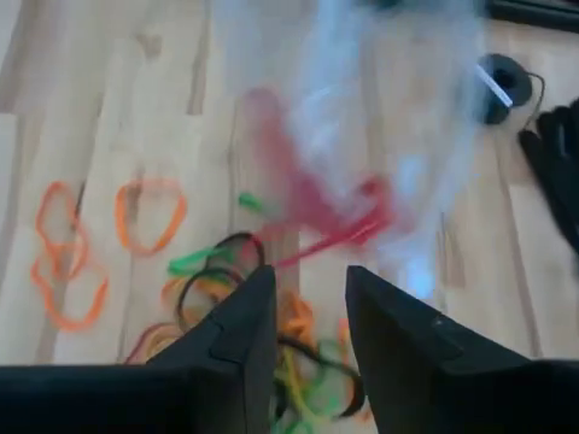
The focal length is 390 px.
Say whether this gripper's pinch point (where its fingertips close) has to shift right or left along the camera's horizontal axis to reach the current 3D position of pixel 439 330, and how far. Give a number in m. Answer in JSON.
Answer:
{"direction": "right", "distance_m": 0.019}

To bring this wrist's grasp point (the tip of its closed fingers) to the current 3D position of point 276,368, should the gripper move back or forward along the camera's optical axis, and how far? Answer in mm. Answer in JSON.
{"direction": "forward", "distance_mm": 181}

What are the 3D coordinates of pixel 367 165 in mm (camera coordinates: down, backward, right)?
(-49, -376, 74)

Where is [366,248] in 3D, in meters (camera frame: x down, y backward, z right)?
(0.028, -0.346, 0.067)

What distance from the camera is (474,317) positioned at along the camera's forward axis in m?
0.345

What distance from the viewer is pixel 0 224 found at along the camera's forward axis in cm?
28.9

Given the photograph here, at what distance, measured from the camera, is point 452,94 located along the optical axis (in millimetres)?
430

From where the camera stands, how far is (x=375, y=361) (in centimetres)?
8.6

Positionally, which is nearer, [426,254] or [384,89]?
[426,254]

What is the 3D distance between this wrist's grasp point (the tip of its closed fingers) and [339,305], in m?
0.224

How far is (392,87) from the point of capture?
1.363 ft

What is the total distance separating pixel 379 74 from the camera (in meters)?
0.418

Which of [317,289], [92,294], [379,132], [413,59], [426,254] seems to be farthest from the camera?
[413,59]

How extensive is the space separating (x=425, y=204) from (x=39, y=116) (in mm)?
353

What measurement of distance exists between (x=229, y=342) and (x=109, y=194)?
28.9 cm

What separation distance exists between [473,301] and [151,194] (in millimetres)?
295

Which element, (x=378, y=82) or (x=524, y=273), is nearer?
(x=524, y=273)

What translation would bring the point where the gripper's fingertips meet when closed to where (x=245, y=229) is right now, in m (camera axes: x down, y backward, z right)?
(-0.008, -0.219, -0.045)

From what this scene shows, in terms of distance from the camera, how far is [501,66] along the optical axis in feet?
1.346

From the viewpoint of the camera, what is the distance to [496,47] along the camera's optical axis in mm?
469

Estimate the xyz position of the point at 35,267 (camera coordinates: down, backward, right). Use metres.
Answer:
(0.037, -0.285, -0.189)

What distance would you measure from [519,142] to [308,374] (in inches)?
13.11

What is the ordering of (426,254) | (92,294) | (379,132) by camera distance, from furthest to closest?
(379,132) > (426,254) > (92,294)

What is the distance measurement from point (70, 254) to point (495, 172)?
40.1 cm

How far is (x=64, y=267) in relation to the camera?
28.9 centimetres

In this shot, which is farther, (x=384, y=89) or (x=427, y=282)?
(x=384, y=89)
